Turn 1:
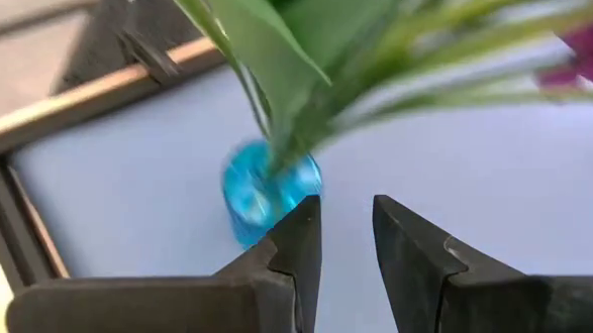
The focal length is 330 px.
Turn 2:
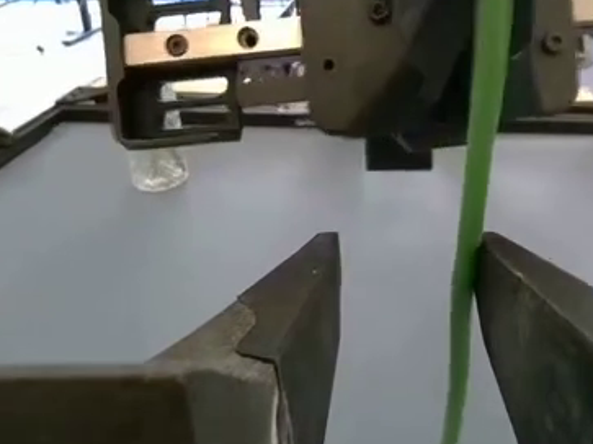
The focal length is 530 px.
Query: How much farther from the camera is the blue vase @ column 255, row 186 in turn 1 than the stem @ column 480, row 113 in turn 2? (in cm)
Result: 10.8 cm
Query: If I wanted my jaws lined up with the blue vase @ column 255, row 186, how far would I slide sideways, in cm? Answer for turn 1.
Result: left 4.8 cm
